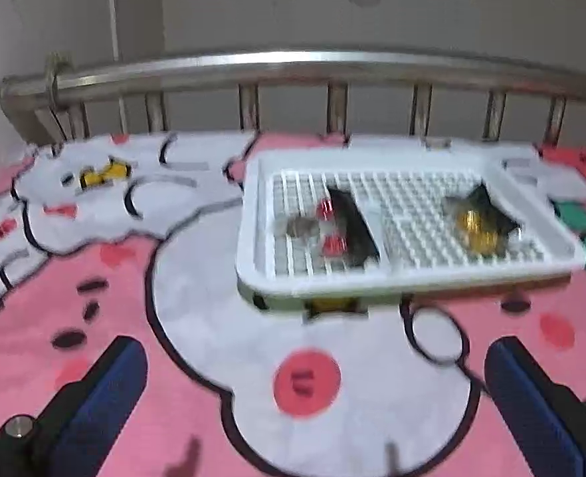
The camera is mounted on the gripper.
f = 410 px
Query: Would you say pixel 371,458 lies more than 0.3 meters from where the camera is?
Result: no
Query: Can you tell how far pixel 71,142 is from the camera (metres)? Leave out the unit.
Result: 0.588
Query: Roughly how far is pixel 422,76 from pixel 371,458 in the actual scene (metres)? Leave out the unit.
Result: 0.541
